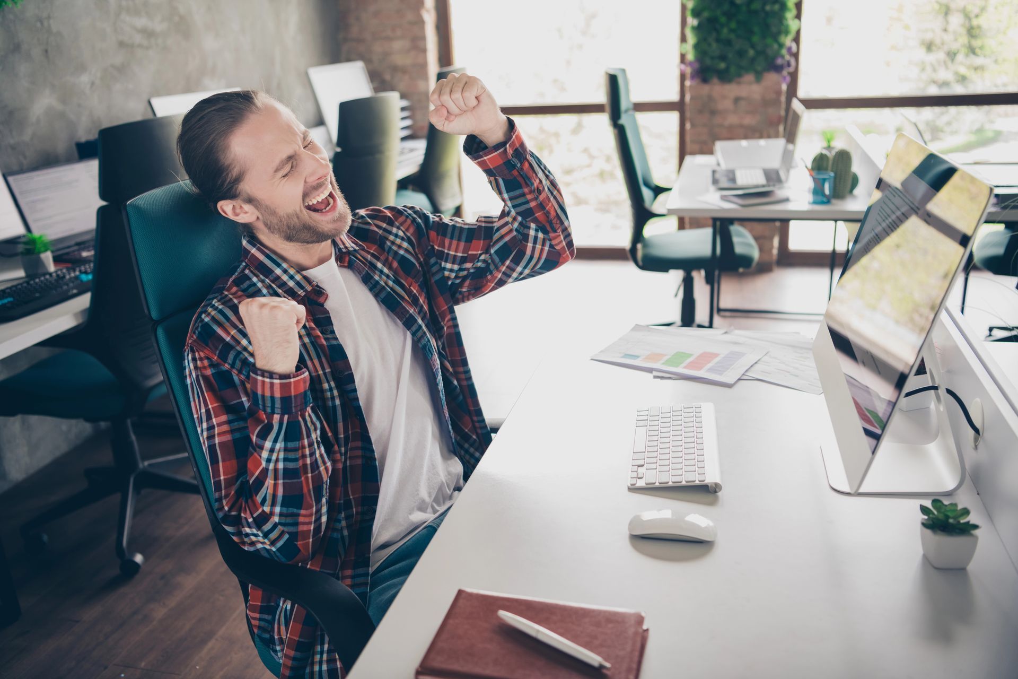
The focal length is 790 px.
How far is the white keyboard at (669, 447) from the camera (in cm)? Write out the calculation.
Edges: (632, 449), (718, 448)
Real size ~ 13.2 cm
Size in the image = sqrt((718 - 632)**2 + (449 - 448)**2) = 86 px
Depth = focal length * real size / size in the image = 790 * 13.2 / 86 = 121.3 cm
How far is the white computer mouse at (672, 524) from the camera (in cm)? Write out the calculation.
Edges: (629, 522), (716, 529)
Real size ~ 11.1 cm
Size in the image = sqrt((716 - 629)**2 + (529 - 522)**2) = 87 px
Depth = focal length * real size / size in the image = 790 * 11.1 / 87 = 100.8 cm
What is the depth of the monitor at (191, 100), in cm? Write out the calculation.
Edges: (148, 100), (241, 89)
Real size ~ 39.7 cm
Size in the image = sqrt((241 - 148)**2 + (100 - 89)**2) = 94 px
Depth = focal length * real size / size in the image = 790 * 39.7 / 94 = 333.6 cm
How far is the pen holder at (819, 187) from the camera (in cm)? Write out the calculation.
Edges: (821, 170), (821, 204)
Real size ~ 12.1 cm
Size in the image = 204 - 170 = 34 px
Depth = focal length * real size / size in the image = 790 * 12.1 / 34 = 281.1 cm
